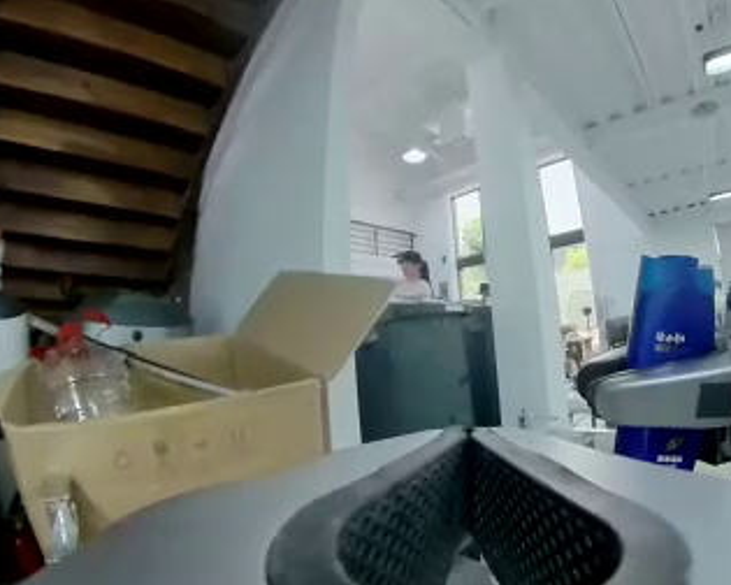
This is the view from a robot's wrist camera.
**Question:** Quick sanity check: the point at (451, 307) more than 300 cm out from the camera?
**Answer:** no

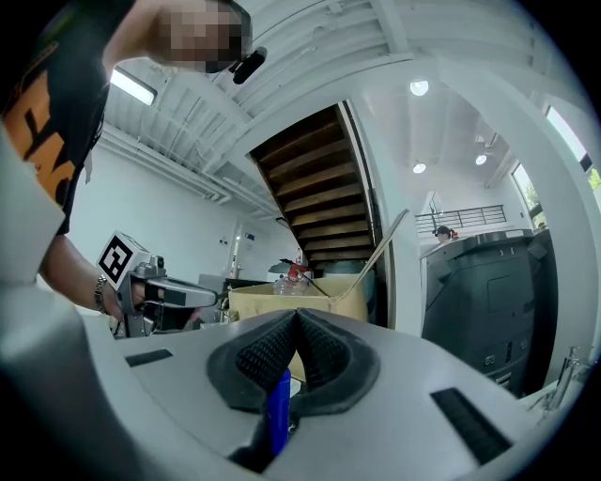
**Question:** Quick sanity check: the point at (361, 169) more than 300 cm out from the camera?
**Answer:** no

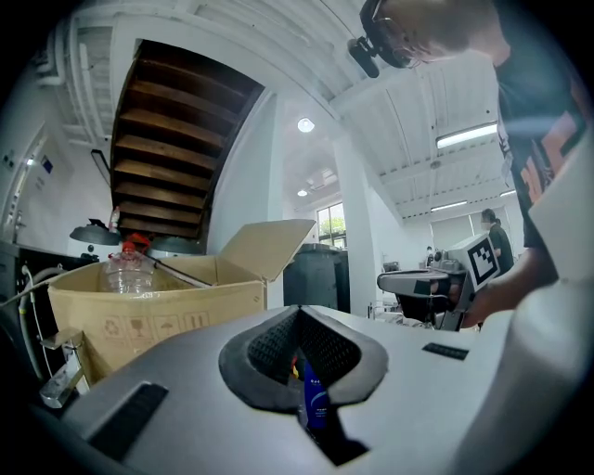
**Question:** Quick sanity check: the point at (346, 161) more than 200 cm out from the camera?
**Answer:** no

